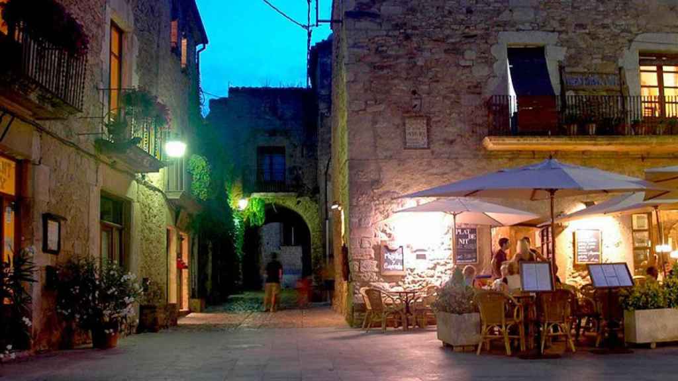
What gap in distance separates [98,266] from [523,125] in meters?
7.98

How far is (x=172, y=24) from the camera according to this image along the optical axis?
1644 centimetres

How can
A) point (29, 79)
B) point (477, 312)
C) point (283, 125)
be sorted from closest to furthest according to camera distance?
1. point (29, 79)
2. point (477, 312)
3. point (283, 125)

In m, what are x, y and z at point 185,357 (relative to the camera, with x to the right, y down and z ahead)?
(-1.85, 2.01, 8.84)

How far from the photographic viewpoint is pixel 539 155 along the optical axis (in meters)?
14.1

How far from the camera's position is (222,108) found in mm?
29328

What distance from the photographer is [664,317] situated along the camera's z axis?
364 inches

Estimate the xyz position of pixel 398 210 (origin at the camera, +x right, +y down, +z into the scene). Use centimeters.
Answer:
(107, 36, 1309)

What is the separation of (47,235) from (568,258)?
9318 mm

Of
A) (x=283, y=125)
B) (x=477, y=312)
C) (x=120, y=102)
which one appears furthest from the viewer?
(x=283, y=125)

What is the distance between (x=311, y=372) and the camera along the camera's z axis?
7.36 m

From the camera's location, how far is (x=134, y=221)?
13094 millimetres

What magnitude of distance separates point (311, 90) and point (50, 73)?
829 inches

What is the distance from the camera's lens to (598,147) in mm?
13945

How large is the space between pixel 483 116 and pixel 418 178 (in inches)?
69.5

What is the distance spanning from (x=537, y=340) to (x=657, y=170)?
3.01 metres

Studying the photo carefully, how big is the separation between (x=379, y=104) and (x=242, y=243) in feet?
43.6

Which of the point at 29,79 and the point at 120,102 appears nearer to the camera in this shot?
the point at 29,79

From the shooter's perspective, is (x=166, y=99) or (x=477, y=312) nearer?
(x=477, y=312)

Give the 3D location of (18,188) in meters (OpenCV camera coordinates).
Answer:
(-3.97, -0.03, 9.12)

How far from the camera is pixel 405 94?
548 inches

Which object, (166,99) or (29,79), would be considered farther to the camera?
(166,99)

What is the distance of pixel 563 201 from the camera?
14.1m
